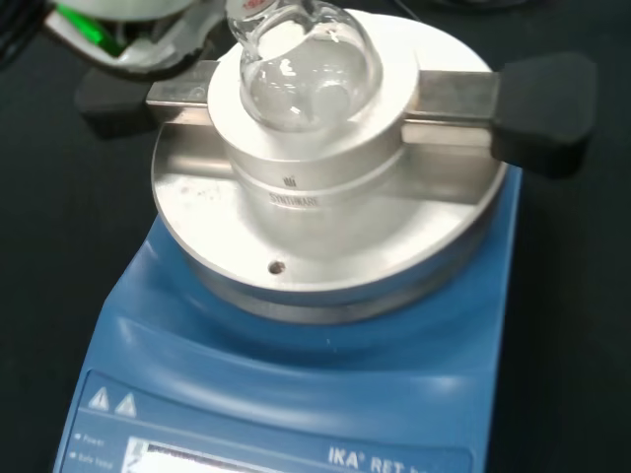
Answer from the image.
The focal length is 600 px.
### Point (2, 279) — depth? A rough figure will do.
35cm or so.

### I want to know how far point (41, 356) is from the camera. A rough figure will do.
About 32cm from the camera.

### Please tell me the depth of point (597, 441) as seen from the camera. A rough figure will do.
Looks like 26cm.

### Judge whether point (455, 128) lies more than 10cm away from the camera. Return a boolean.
true

